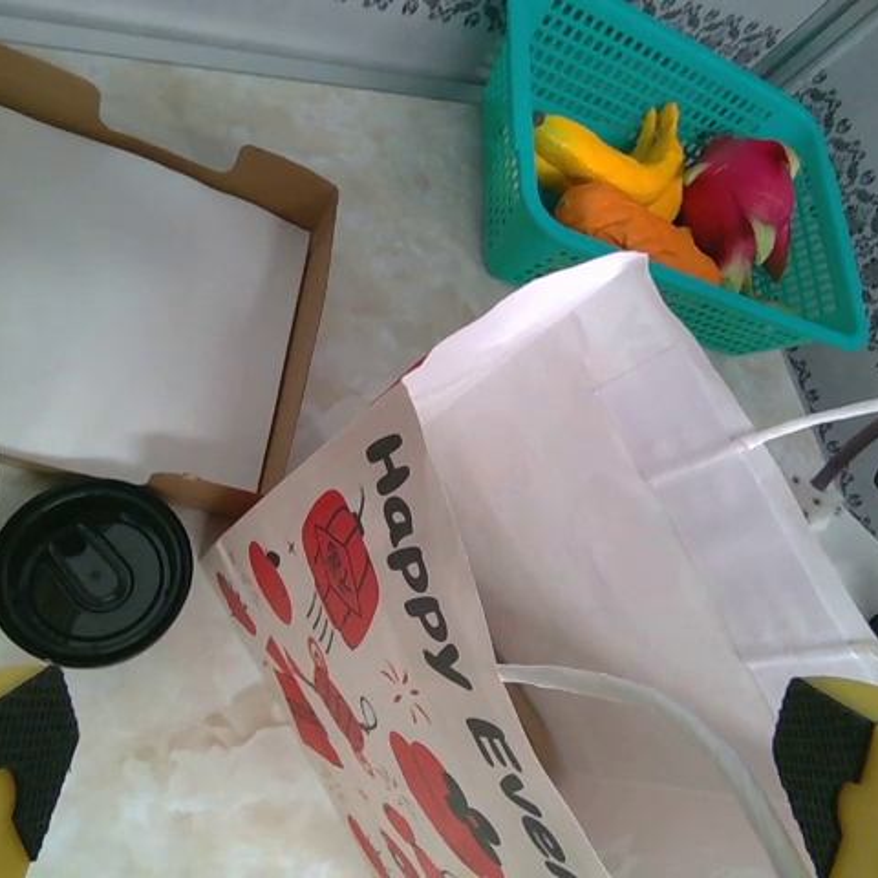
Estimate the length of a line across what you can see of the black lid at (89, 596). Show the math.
Actual size ≈ 8.7 cm
Edges: (89, 481), (89, 666)
Size in the image = 666 - 481 = 185 px
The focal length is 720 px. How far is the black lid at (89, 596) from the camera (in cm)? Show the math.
Depth = focal length × actual size / size in the image = 720 × 8.7 / 185 = 33.9 cm
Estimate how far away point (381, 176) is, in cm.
54.3
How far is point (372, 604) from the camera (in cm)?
21.5
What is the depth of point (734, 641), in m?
0.257
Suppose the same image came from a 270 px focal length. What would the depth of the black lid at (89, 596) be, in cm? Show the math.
Depth = focal length × actual size / size in the image = 270 × 8.7 / 185 = 12.7 cm
